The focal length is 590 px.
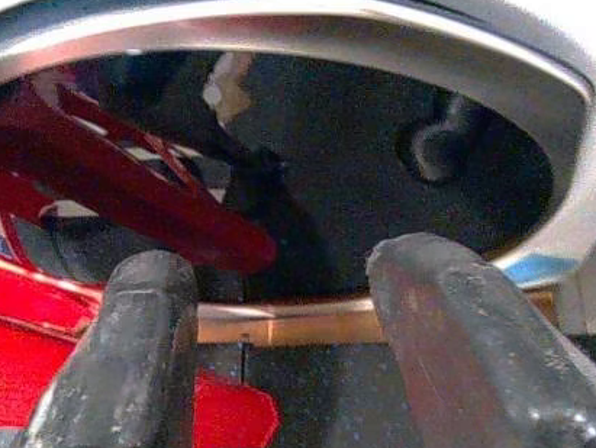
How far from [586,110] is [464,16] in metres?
0.09

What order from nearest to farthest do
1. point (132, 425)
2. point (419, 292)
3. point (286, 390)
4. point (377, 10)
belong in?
point (132, 425) → point (419, 292) → point (377, 10) → point (286, 390)

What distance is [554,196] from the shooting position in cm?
37.8

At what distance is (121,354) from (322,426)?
0.61 meters

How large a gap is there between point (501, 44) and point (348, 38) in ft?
0.20

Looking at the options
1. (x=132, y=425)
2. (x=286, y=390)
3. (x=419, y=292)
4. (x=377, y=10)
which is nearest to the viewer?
(x=132, y=425)

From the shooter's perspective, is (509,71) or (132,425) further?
(509,71)

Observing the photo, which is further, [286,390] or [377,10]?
[286,390]

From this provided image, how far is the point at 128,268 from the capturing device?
81mm

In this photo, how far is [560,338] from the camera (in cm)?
6.7

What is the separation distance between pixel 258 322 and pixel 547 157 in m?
0.45

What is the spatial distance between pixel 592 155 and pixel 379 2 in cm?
17.3

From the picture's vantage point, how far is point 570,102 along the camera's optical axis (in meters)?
0.28

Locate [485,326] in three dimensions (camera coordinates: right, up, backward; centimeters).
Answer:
(2.1, -1.2, -6.7)

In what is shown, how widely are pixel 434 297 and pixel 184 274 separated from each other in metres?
0.04

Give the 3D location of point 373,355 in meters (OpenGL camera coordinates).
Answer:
(0.082, -0.145, -0.642)

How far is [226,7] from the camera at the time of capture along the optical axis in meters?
0.23

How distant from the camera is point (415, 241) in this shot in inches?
3.59

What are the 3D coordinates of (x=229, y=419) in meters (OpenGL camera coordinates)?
(-0.074, -0.213, -0.615)

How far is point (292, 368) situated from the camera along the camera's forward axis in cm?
66.9

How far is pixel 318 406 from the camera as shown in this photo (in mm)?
639

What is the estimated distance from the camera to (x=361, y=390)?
630mm
